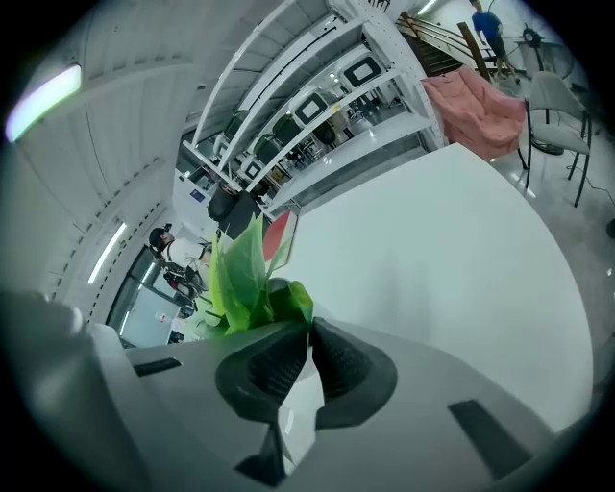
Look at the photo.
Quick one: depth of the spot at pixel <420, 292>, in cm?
18.5
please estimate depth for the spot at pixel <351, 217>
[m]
0.402
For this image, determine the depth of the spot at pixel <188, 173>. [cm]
393.4
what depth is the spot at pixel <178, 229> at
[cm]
318.7
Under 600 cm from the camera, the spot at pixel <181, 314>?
yep
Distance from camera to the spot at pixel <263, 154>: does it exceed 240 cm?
nope
